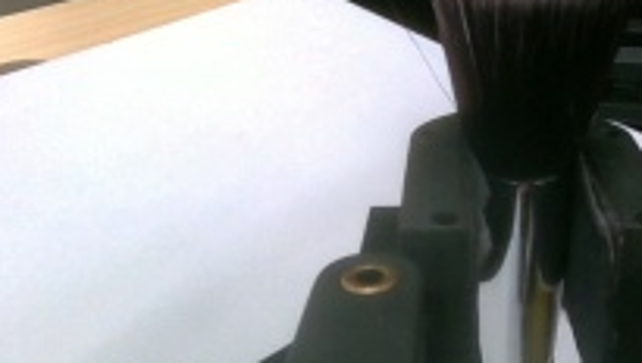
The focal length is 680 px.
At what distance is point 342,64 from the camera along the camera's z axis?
50.9cm

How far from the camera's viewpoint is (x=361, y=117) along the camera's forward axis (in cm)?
45.3

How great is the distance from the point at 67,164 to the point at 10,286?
0.282 feet

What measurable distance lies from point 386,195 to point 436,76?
15.0 centimetres

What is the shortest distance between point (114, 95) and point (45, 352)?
0.627 ft

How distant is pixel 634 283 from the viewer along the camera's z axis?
6.5cm

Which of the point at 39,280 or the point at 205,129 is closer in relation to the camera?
the point at 39,280

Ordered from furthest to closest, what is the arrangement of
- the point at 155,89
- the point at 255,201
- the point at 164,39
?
the point at 164,39 → the point at 155,89 → the point at 255,201

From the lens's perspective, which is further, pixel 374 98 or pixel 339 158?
pixel 374 98

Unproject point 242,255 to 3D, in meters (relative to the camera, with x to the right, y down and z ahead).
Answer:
(-0.036, 0.035, 0.344)

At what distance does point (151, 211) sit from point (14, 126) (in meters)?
0.10

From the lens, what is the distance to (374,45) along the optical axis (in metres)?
0.54

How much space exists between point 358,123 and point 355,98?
30mm

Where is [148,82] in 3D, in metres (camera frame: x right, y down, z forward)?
(-0.107, -0.064, 0.458)

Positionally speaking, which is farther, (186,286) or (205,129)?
(205,129)

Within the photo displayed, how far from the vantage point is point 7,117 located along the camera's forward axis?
0.41 m

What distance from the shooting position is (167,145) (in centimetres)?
40.6

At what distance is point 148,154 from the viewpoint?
398 millimetres

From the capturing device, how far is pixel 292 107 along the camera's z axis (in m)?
0.45

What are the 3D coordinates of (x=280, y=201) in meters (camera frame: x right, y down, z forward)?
(-0.020, 0.010, 0.379)

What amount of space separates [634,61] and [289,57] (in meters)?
0.36

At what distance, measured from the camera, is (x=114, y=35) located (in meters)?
0.54

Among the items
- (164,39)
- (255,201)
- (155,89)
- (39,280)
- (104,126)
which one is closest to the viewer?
(39,280)
